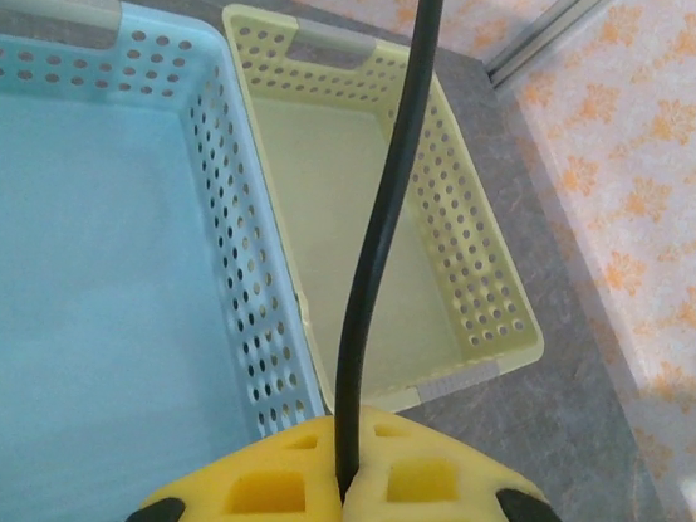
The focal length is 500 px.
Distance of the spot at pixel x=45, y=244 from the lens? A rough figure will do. About 293 millimeters.
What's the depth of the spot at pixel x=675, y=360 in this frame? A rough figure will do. Looks like 581 millimeters.
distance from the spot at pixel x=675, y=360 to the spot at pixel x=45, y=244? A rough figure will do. I get 649 millimeters.
